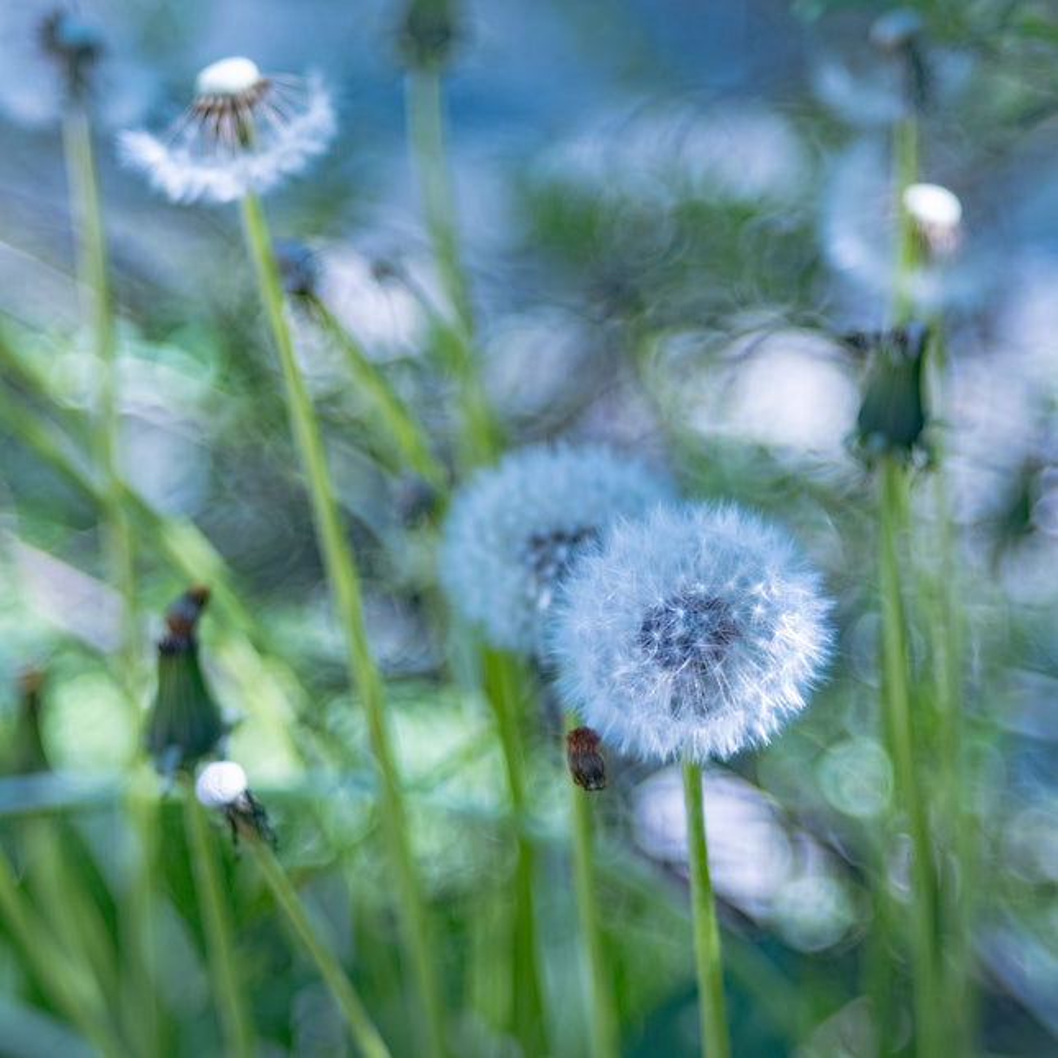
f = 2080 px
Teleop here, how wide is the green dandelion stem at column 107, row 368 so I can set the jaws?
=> Probably around 0.3 cm.
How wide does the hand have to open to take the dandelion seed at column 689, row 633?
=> 4.3 cm wide.
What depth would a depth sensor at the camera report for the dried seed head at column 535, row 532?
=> It's about 39.2 cm away.
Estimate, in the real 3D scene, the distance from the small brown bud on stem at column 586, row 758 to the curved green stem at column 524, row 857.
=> Roughly 10.2 cm.
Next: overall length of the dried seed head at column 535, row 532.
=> Somewhere around 4.2 cm.
